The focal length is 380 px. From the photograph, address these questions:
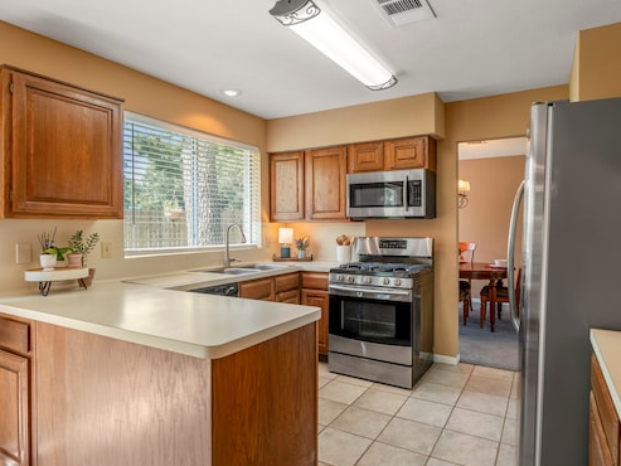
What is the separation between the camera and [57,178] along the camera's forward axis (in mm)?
2274

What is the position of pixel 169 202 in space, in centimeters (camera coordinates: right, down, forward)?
(-120, -27, 341)

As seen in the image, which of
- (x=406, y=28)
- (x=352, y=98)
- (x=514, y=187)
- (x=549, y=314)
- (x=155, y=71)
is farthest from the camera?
(x=514, y=187)

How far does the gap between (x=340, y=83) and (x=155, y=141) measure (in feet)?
5.25

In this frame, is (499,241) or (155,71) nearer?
(155,71)

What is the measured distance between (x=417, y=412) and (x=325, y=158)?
2494 millimetres

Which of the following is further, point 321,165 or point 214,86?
point 321,165

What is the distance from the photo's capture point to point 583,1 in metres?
1.90

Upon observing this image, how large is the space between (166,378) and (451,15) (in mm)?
2251

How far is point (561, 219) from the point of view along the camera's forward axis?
141 centimetres

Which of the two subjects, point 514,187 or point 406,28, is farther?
point 514,187

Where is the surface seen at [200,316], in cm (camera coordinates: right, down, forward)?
(-44, 34, 161)

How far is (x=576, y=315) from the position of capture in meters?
1.39

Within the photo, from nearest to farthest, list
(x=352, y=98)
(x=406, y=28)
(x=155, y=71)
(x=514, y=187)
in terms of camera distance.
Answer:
(x=406, y=28)
(x=155, y=71)
(x=352, y=98)
(x=514, y=187)

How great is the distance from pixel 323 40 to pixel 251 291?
197 centimetres

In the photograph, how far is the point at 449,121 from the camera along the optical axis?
359 cm

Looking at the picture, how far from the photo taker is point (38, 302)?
2.02 m

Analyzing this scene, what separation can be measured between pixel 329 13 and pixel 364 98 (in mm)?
1576

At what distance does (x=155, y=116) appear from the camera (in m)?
3.16

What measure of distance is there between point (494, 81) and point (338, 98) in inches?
53.4

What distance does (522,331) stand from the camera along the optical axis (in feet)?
5.68

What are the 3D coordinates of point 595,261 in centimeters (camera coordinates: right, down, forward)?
(106, 11, 136)

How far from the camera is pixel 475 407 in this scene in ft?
9.00
